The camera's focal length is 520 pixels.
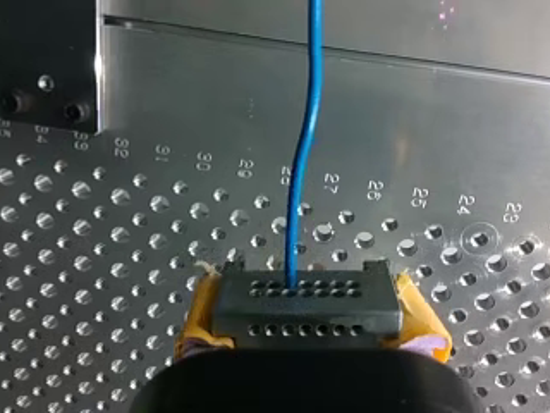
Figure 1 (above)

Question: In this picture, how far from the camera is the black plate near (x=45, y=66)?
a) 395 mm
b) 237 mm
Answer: b)

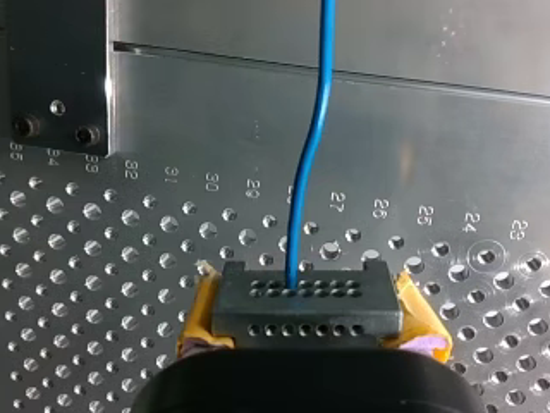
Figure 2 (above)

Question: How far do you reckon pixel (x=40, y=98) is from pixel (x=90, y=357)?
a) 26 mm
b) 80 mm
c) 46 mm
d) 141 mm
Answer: d)

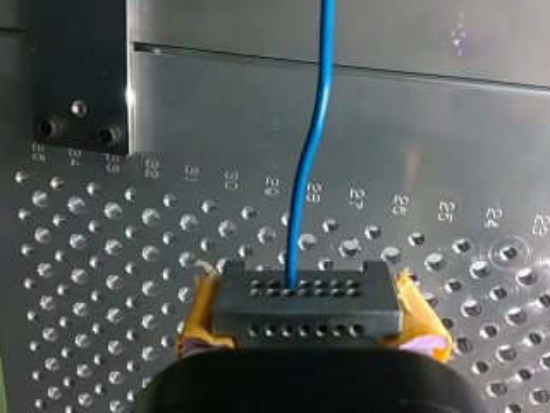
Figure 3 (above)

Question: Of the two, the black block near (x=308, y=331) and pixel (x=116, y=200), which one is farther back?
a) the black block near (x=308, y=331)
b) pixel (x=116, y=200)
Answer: b)

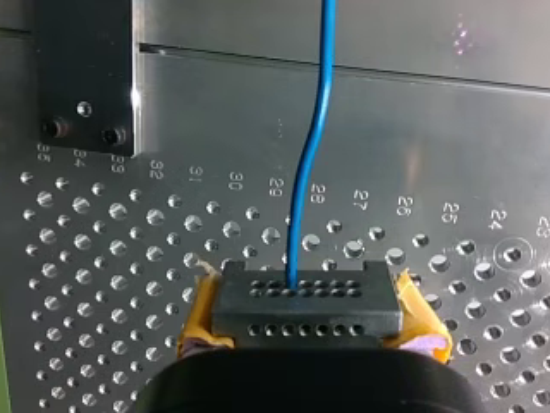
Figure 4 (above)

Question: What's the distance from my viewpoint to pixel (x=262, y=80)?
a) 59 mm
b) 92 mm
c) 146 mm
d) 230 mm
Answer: d)

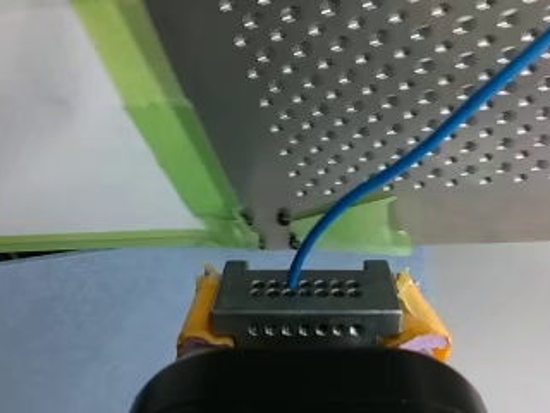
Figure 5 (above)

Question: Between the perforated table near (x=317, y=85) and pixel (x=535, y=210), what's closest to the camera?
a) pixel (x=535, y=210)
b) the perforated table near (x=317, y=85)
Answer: b)

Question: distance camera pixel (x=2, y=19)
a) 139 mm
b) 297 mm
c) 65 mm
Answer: b)

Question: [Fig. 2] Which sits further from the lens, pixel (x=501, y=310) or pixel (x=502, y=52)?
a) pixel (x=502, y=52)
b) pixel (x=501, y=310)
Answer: b)

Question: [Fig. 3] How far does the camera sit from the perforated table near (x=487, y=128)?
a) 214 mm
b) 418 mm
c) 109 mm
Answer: a)

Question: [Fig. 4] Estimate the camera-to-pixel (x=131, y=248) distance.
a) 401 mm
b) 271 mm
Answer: b)

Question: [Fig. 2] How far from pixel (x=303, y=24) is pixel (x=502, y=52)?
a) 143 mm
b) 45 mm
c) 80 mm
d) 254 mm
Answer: c)

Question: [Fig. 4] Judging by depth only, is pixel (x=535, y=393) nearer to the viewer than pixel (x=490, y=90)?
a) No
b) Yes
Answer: a)

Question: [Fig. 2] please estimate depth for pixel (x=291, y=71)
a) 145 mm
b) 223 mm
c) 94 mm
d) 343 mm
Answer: b)

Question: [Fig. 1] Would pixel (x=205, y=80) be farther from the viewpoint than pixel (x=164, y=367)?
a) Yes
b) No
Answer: b)

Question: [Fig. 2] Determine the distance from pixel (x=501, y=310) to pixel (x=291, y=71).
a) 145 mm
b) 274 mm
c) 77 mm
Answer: a)

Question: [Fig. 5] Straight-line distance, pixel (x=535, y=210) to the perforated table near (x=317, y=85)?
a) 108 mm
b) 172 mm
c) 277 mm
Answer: b)

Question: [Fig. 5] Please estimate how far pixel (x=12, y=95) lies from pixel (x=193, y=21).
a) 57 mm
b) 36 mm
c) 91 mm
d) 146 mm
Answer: d)

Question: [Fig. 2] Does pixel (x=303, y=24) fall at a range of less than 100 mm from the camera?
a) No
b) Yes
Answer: a)

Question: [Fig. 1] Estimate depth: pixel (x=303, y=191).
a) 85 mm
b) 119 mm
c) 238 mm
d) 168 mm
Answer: c)

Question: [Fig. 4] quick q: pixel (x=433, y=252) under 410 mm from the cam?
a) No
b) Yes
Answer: b)

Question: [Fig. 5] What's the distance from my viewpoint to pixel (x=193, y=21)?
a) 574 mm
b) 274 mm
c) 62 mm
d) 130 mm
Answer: b)

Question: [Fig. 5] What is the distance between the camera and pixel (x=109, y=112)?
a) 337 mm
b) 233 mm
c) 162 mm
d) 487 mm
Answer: a)

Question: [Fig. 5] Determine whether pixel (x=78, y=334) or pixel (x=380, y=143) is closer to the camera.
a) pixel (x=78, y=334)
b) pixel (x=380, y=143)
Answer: b)

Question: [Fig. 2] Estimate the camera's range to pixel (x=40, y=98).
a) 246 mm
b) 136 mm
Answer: a)

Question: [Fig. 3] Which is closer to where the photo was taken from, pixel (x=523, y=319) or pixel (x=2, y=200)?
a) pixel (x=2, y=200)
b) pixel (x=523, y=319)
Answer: b)

